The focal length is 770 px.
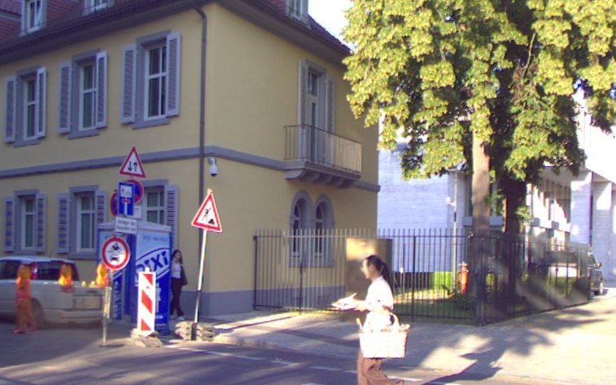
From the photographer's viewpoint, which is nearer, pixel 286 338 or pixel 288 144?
pixel 286 338

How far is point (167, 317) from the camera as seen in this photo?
627 inches

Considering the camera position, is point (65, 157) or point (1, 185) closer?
point (65, 157)

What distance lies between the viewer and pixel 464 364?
12209mm

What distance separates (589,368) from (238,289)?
33.6 feet

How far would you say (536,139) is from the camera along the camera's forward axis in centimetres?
2253

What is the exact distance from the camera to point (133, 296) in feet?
50.0

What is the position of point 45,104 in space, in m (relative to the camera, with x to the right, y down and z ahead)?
(-8.17, -2.64, 23.71)

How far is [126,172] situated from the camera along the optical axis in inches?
721

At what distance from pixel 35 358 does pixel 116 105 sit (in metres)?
11.5

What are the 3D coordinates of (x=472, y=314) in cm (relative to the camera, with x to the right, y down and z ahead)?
(403, 291, 1911)

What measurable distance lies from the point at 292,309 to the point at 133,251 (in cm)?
753

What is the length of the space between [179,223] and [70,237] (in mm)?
4819

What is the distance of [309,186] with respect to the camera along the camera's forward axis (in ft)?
77.7

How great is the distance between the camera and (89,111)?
23755mm

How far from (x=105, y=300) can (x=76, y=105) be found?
1098 centimetres

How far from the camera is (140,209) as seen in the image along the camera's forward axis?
18.4 meters

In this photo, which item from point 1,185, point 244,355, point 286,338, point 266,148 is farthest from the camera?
point 1,185

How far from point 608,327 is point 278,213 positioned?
9.19 metres

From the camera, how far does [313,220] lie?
23.9 m

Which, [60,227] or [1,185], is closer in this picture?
[60,227]

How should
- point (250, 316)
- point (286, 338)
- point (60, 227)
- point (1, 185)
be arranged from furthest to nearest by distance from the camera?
point (1, 185) > point (60, 227) > point (250, 316) > point (286, 338)

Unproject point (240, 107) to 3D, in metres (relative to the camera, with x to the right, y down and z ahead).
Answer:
(-1.79, -2.12, 20.39)
